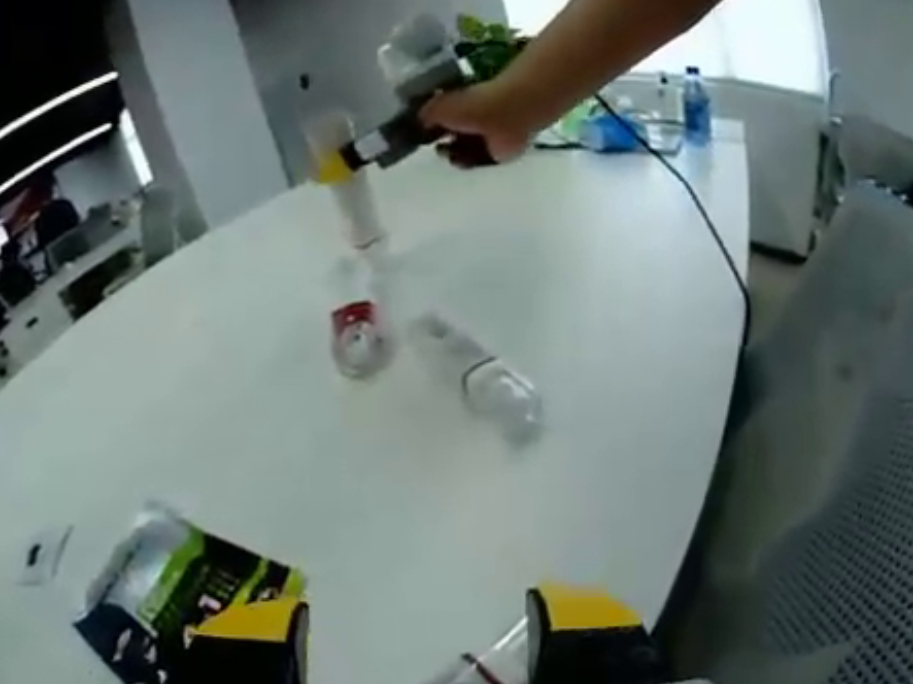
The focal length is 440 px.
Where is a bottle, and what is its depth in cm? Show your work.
Location: (495, 394)
Edges: (462, 394), (493, 356)
Apparent size = sqrt((493 - 462)**2 + (394 - 356)**2) = 49 px
True size ~ 3.0 cm
Depth = focal length * true size / apparent size = 440 * 3.0 / 49 = 26.9 cm
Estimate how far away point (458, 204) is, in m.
0.629
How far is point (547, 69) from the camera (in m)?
0.262
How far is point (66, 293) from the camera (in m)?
1.686
